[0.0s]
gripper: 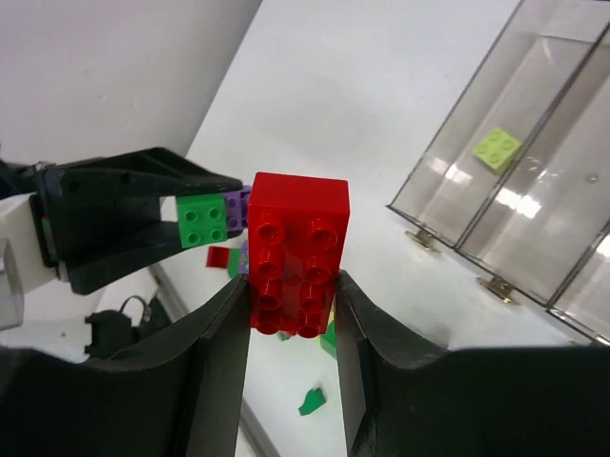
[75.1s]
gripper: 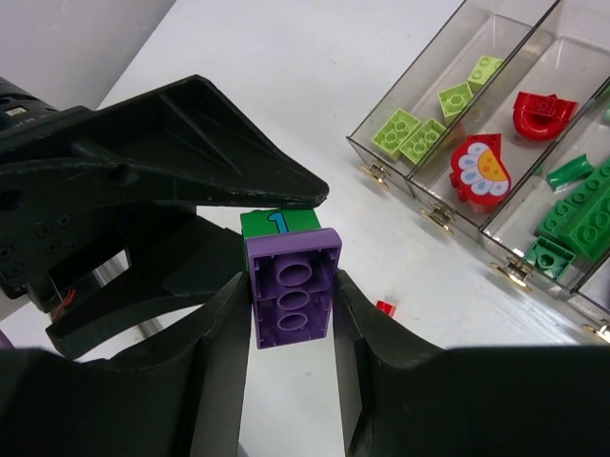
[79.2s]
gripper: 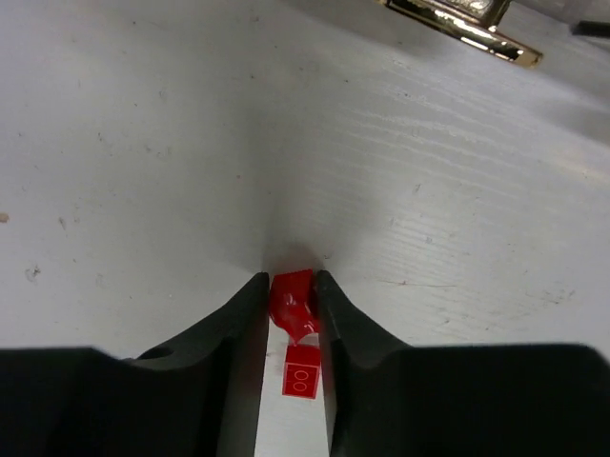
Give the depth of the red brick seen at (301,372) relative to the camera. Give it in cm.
around 16.7 cm

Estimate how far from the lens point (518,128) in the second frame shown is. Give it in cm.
around 35.3 cm

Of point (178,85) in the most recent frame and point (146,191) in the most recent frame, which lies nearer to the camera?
point (178,85) in the most recent frame

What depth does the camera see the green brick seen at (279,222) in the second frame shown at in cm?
around 15.4 cm

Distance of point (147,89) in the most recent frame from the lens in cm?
around 11.7 cm

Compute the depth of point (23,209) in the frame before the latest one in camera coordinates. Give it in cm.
around 11.9 cm

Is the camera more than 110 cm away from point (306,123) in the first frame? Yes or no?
no

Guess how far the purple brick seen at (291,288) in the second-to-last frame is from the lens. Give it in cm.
around 14.2 cm

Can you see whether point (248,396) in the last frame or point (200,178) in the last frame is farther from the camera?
point (200,178) in the last frame

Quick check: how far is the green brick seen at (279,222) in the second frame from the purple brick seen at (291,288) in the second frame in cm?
around 2.9 cm

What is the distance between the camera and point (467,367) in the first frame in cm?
around 3.3 cm

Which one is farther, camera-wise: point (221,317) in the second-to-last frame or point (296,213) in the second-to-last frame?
point (296,213) in the second-to-last frame

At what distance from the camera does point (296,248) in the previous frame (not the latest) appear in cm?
around 12.7 cm

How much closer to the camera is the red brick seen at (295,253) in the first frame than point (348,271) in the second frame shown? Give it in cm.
29.1 cm

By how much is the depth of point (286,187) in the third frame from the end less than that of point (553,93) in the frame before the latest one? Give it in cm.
21.9 cm

